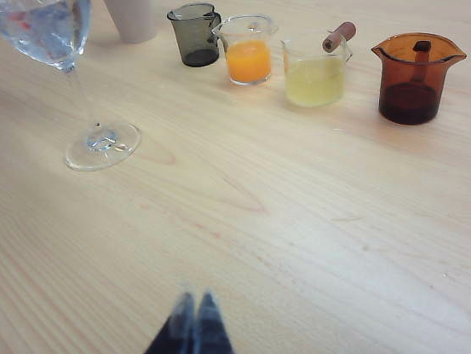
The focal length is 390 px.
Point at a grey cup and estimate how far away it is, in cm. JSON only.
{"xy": [196, 35], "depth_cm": 46.3}
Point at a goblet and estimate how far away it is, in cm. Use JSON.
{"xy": [39, 13], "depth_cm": 27.6}
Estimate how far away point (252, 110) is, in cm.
39.5
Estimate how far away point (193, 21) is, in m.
0.454
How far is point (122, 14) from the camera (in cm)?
54.8
